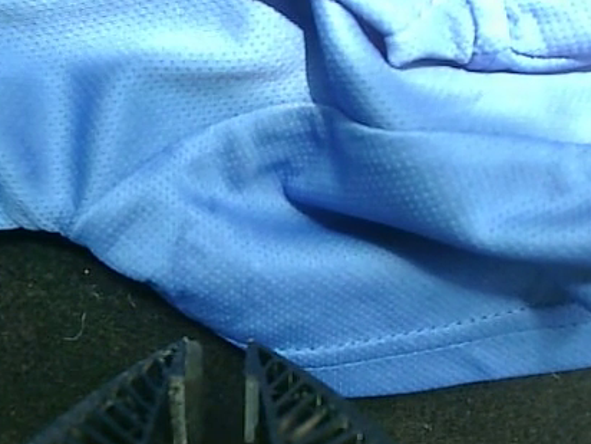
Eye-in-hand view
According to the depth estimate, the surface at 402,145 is 5.1 inches from the camera.
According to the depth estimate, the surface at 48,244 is 6.0 inches from the camera.
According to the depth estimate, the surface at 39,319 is 6.1 inches from the camera.
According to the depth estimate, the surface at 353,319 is 5.9 inches from the camera.
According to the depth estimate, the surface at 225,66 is 5.7 inches from the camera.
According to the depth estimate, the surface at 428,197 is 5.2 inches from the camera.
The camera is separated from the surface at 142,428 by 4.1 inches.
